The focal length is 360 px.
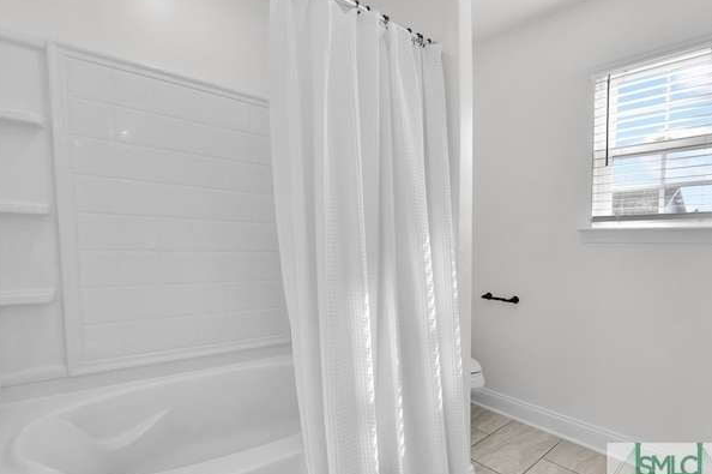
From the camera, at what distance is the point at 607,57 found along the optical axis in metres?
1.94

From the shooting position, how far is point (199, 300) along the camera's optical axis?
172 centimetres

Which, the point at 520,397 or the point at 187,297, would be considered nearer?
the point at 187,297

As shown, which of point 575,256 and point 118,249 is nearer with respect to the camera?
point 118,249

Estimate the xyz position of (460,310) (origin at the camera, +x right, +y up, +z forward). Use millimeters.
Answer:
(449, -315, 1560)

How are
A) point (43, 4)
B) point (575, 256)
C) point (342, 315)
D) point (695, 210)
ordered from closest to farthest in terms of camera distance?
point (342, 315) → point (43, 4) → point (695, 210) → point (575, 256)

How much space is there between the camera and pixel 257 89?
1.98 meters

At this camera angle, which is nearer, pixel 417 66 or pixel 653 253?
pixel 417 66

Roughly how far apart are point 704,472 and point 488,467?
940 mm

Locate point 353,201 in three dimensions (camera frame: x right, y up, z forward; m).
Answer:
(-0.01, 0.11, 1.11)

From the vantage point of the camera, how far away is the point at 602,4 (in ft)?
6.42

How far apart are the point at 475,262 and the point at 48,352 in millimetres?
2338

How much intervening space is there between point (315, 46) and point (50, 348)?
1.50 metres

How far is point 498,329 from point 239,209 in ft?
5.92

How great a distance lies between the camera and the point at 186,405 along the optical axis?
5.11 ft

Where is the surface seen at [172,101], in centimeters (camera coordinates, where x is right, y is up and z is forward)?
(-86, 63, 165)

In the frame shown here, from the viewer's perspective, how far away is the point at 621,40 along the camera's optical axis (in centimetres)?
190

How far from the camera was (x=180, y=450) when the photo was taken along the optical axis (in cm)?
152

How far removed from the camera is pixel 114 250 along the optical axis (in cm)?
150

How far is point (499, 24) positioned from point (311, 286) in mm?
2130

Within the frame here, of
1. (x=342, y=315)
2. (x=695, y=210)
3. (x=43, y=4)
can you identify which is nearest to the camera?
(x=342, y=315)

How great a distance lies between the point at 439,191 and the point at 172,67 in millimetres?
1401

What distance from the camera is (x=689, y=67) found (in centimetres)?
175
